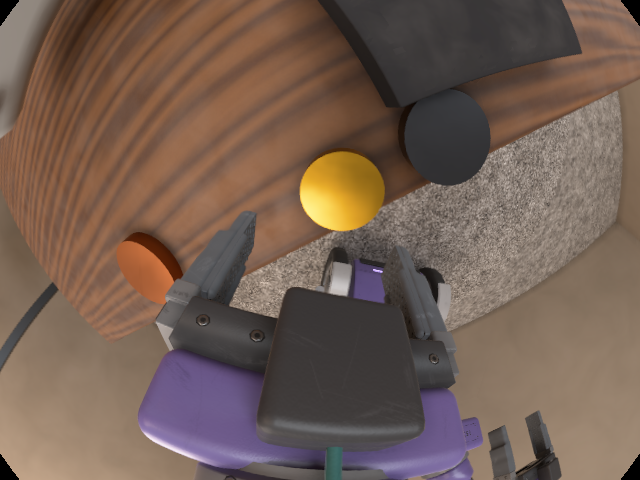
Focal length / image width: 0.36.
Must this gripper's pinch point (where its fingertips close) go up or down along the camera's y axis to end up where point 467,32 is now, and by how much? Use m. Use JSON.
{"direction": "up", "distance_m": 0.139}

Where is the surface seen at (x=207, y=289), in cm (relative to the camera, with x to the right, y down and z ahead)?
(-4.6, 2.0, 8.5)

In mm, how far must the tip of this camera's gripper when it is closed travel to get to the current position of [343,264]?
701

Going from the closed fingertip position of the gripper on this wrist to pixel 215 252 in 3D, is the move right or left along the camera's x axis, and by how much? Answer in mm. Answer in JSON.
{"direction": "left", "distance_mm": 52}

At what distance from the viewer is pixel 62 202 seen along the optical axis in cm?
21.8

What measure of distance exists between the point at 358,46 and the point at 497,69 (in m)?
0.099

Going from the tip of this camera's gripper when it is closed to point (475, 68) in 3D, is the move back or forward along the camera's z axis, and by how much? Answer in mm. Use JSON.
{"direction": "back", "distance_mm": 60}

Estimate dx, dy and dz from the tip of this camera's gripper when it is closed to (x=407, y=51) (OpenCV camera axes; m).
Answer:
(0.051, -0.118, -0.058)

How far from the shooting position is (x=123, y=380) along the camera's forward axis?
111.7cm

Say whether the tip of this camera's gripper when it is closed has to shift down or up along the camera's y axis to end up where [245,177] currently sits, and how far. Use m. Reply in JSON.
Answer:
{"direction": "up", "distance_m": 0.061}

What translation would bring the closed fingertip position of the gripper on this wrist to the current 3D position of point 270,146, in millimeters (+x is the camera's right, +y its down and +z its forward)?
(-44, -83, 24)

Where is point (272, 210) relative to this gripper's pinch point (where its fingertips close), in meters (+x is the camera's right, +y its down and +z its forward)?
(-0.047, -0.032, 0.056)

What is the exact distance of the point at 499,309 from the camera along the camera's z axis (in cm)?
128.3

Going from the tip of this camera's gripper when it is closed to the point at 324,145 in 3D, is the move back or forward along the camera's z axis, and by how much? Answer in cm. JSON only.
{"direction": "forward", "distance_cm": 2.2}

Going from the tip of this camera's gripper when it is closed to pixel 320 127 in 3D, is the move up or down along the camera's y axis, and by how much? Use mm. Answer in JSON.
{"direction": "up", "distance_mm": 95}

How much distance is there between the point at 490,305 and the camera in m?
1.289

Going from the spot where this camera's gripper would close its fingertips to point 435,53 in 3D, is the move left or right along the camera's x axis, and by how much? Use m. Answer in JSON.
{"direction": "right", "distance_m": 0.070}

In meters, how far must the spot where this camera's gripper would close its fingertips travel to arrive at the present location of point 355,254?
0.971

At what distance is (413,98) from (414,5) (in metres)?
0.067

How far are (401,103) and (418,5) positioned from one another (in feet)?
0.240
